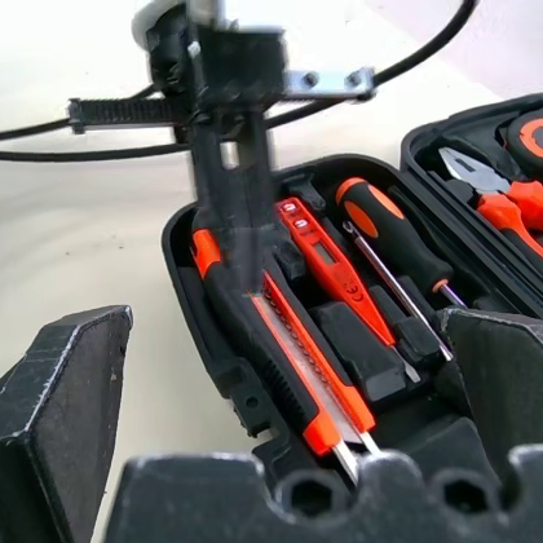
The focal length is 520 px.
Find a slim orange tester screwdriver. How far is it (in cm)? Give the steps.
Position in the image: (325, 264)
Endpoints: (336, 300), (362, 283)
Span in pixels = sqrt((362 - 336)^2 + (300 - 283)^2) = 31 px
Actual span: about 1.5 cm
Distance = focal length * actual span / span in pixels = 520 * 1.5 / 31 = 25.2 cm
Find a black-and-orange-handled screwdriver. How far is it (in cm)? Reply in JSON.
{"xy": [396, 254], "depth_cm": 26.0}
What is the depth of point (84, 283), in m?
0.28
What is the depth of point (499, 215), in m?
0.26
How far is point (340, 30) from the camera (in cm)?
46.7
